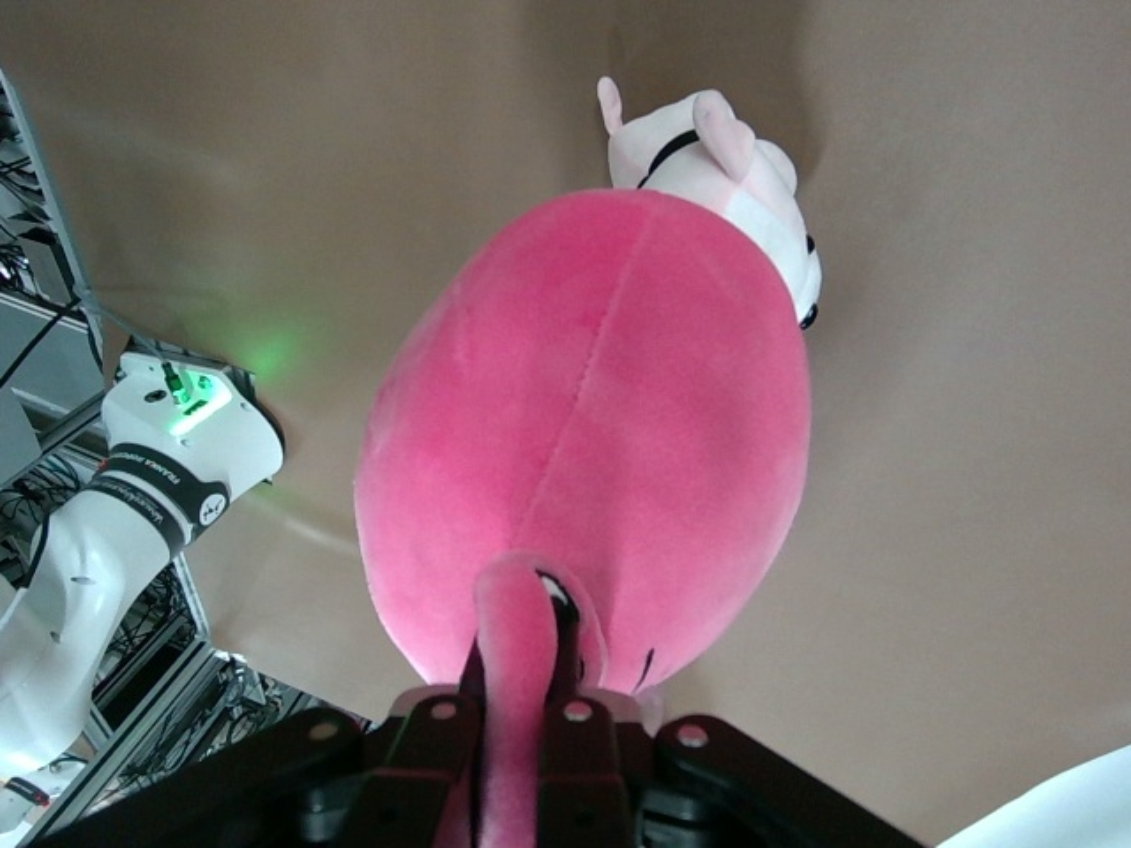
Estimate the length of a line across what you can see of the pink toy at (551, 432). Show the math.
Actual span ≈ 12.2 cm
Endpoints: (414, 330), (755, 585)
Apparent span = √((755 - 414)² + (585 - 330)²) = 426 px
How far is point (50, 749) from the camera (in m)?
0.635
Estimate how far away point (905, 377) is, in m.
0.522
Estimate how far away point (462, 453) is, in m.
0.171
